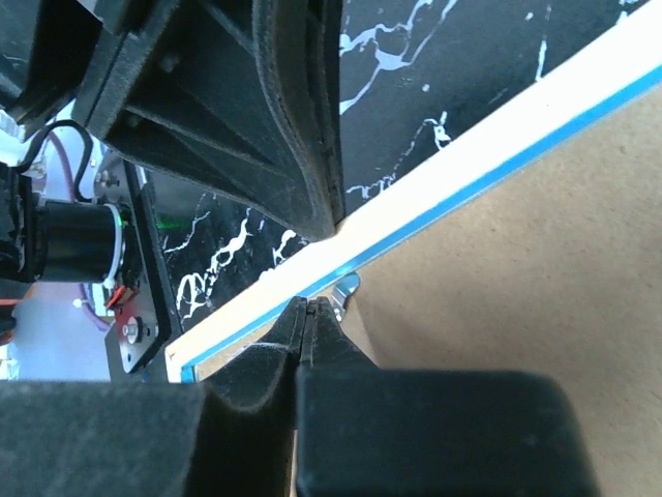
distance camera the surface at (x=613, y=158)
110 mm
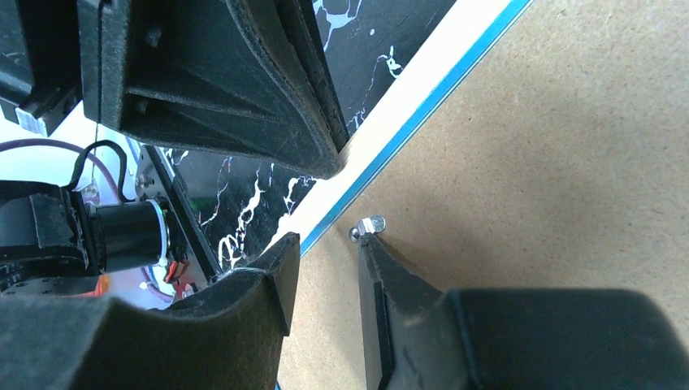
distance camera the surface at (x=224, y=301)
75 mm
